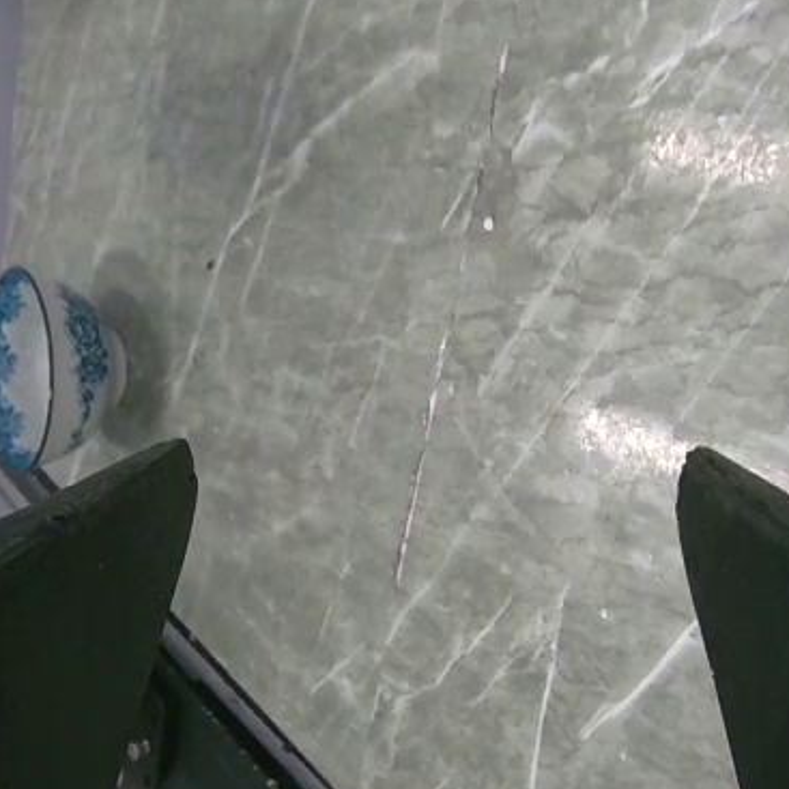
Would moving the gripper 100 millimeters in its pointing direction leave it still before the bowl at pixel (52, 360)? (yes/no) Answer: Yes.
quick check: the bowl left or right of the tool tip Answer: left
